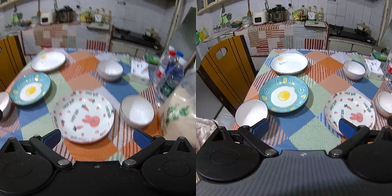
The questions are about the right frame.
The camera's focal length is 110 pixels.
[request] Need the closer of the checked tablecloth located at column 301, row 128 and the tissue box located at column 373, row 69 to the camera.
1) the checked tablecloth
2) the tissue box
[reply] 1) the checked tablecloth
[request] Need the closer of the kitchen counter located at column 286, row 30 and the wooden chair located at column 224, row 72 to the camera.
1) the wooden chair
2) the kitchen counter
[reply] 1) the wooden chair
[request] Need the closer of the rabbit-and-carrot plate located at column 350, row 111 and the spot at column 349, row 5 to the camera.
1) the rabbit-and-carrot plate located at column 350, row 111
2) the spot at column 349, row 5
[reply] 1) the rabbit-and-carrot plate located at column 350, row 111
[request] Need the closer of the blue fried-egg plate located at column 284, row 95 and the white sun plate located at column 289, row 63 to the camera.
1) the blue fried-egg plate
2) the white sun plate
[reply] 1) the blue fried-egg plate
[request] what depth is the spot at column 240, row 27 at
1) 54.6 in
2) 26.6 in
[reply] 1) 54.6 in
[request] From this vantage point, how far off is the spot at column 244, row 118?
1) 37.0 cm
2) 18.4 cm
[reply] 1) 37.0 cm
